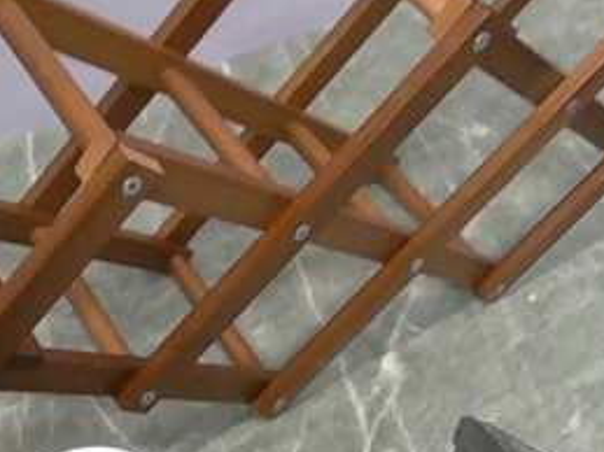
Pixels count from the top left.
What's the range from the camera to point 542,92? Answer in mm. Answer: 490 millimetres
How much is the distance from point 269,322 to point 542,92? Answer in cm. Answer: 20.1 centimetres
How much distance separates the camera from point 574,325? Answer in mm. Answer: 606 millimetres
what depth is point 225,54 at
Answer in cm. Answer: 72.5 centimetres
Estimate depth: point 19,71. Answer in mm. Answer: 647 millimetres
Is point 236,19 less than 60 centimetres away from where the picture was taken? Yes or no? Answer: no
